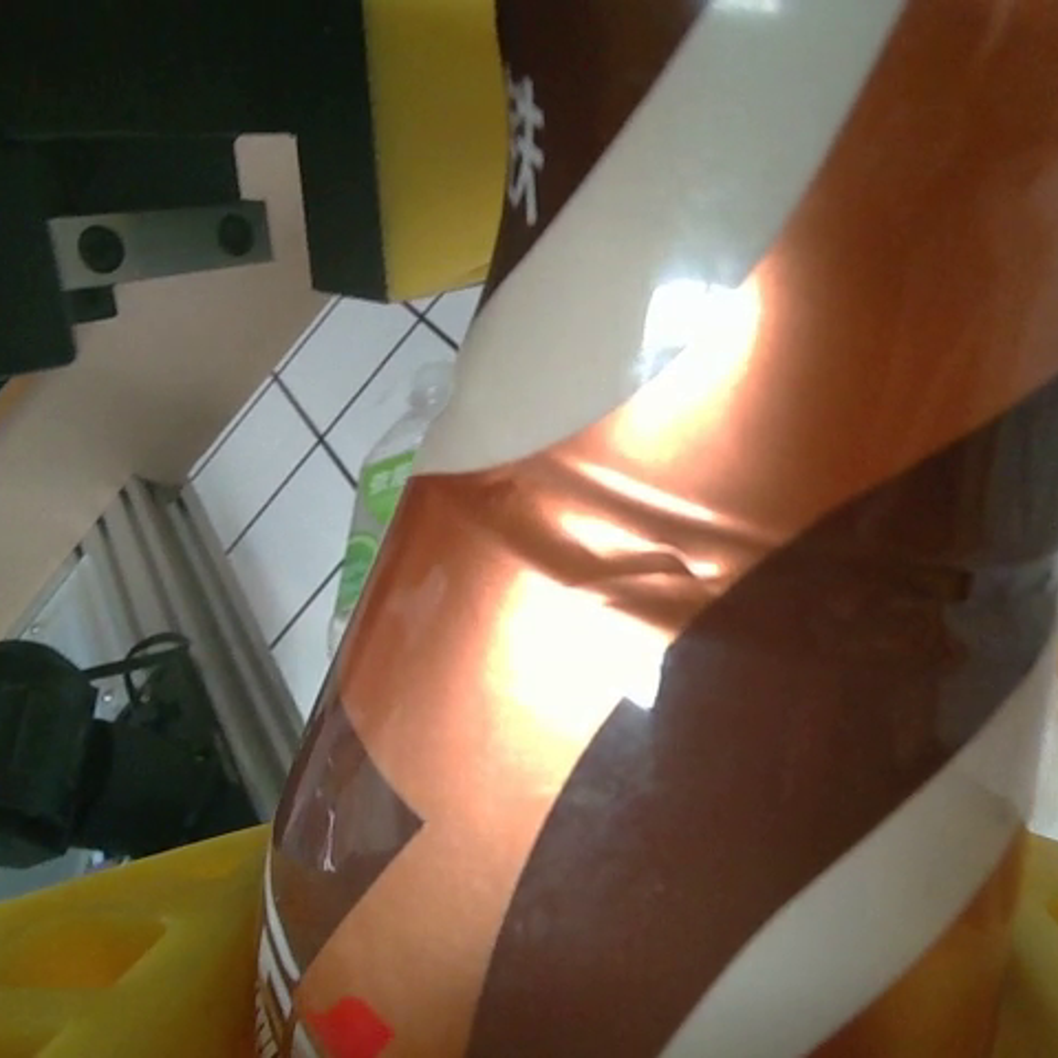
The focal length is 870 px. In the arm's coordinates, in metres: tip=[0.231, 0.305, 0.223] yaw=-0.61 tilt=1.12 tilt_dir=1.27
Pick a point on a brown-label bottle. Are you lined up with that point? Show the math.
Brown-label bottle: at (666, 765)
Where the gripper would land if it went straight down: (589, 859)
Error right in the image ≈ 0.028 m
Error up in the image ≈ -0.004 m
Image right, in the arm's axes = (cos(yaw), sin(yaw)) = (cos(-0.61), sin(-0.61)) = (0.820, -0.573)
Image up, in the arm's axes = (-sin(yaw), cos(yaw)) = (0.573, 0.820)
Move = error right × image right + error up × image up = 0.028 × (0.820, -0.573) + (-0.004) × (0.573, 0.820) = (0.021, -0.019) m
New position = tip + move = (0.231, 0.305) + (0.021, -0.019) = (0.252, 0.286) m
Length of the move = √(0.021² + (-0.019)²) = 0.028 m
Lined up (within 0.02 m)? 0.028 ≥ 0.02, so no
